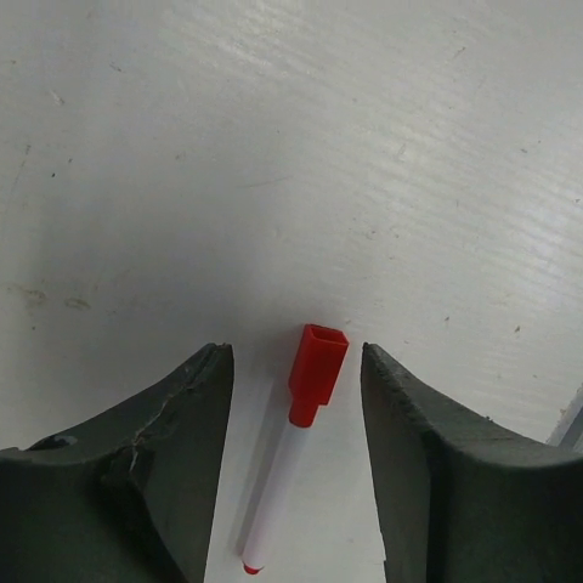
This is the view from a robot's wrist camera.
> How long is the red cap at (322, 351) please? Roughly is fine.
I'd put the red cap at (322, 351) at 4 cm.
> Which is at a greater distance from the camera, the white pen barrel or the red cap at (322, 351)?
The white pen barrel is further.
